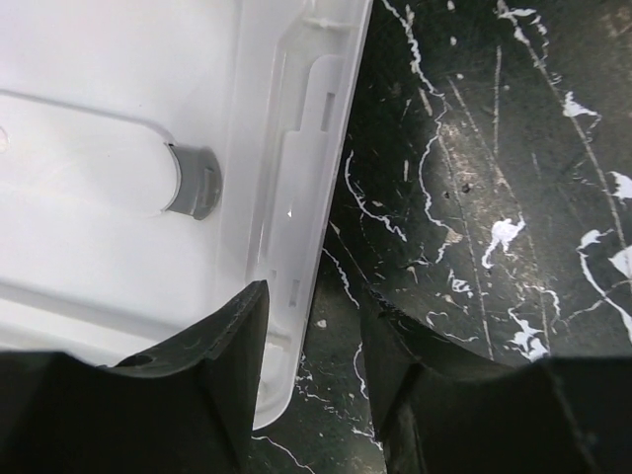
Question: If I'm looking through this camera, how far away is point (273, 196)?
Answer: 14.7 cm

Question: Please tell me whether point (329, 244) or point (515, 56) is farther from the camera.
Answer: point (329, 244)

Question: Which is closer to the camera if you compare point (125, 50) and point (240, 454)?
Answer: point (240, 454)

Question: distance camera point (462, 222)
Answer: 14.5 cm

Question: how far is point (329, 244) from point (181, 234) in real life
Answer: 6.3 cm

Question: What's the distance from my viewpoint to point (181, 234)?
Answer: 16.2 cm

